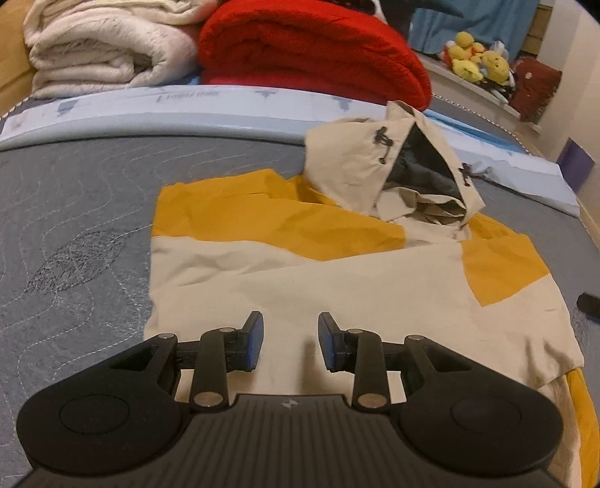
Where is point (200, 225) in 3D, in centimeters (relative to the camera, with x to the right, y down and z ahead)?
(-8.8, -2.3, 25.2)

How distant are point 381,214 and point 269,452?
0.324 meters

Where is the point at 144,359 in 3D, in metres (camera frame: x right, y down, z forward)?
(-0.050, 0.036, 0.078)

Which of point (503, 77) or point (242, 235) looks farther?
point (503, 77)

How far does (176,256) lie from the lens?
0.770ft

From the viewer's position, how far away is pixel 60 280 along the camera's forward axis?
21.6cm

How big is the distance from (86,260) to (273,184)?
0.237 m

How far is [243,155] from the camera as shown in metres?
0.405

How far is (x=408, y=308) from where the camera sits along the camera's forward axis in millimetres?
249

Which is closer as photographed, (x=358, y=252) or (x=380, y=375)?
(x=380, y=375)

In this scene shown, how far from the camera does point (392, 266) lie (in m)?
0.265

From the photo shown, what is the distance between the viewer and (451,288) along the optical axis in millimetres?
277

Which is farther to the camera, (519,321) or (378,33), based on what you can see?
(378,33)

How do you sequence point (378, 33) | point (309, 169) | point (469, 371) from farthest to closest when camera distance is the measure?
1. point (378, 33)
2. point (309, 169)
3. point (469, 371)

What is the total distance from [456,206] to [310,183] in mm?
211

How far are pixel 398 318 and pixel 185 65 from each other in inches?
25.39

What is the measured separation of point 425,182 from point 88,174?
0.497m

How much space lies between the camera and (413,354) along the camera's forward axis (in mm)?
82

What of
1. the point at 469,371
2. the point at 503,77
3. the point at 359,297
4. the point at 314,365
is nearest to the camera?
the point at 469,371

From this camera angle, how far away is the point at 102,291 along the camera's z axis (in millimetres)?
223

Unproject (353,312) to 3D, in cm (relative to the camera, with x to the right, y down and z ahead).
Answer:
(5.1, 5.4, 23.4)

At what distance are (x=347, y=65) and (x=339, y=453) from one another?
657 mm

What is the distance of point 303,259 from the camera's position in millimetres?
254
